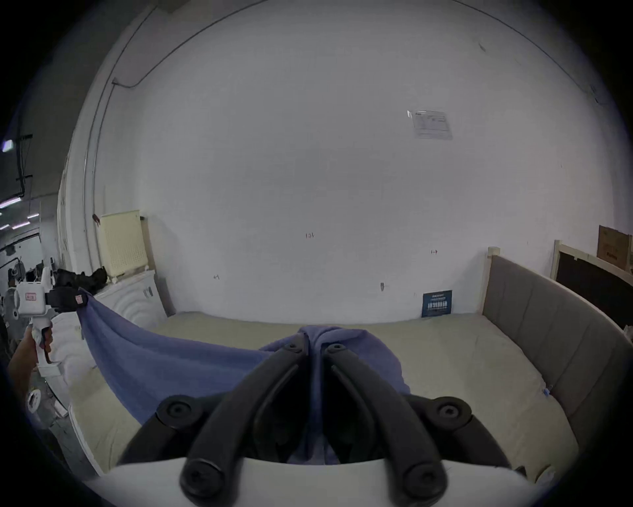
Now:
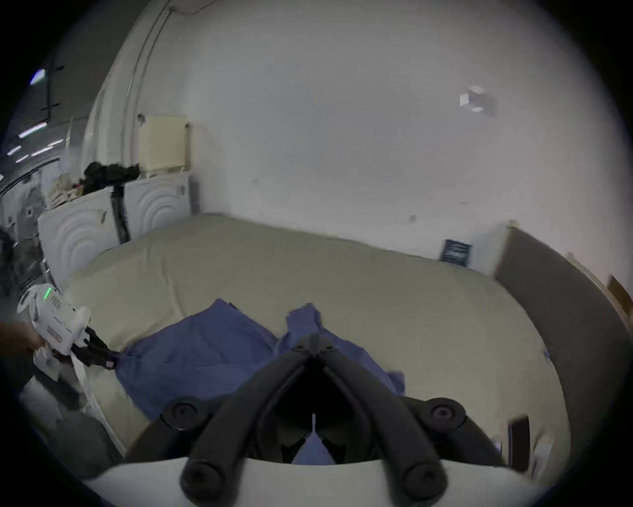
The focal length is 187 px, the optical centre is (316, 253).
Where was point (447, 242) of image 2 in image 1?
[425, 296]
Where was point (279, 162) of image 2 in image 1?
[233, 256]
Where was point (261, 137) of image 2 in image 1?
[210, 231]
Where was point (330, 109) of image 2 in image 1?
[270, 189]
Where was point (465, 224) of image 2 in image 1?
[440, 272]
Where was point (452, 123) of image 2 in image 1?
[403, 167]
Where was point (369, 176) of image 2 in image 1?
[326, 255]
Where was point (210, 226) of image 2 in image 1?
[184, 332]
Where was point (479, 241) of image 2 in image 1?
[459, 283]
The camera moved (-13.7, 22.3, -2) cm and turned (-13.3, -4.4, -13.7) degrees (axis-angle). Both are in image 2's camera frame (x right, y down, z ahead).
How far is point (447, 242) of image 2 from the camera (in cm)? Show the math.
In image 1: (425, 296)
Lens distortion: too large to triangulate
Depth by eye ≈ 87.5 cm
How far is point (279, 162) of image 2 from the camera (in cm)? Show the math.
In image 1: (233, 256)
Lens distortion: too large to triangulate
Depth by eye ≈ 102.6 cm
